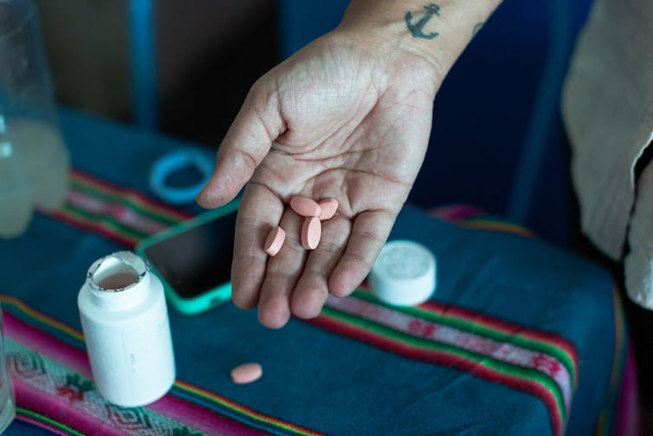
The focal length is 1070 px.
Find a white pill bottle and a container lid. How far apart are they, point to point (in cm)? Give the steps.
White pill bottle: pixel (127, 329), depth ≈ 52.5 cm
Container lid: pixel (404, 274), depth ≈ 63.3 cm
Offset across the image ≈ 14.5 cm
Depth offset = 63.3 - 52.5 = 10.8 cm
Total distance = sqrt(offset across the image^2 + depth offset^2) = sqrt(14.5^2 + 10.8^2) = 18.1 cm
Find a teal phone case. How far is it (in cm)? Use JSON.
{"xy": [170, 290], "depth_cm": 63.1}
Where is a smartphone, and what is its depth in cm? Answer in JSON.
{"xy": [195, 259], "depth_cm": 64.4}
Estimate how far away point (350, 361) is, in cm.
59.8
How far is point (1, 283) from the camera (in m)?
0.66
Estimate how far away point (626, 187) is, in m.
0.61
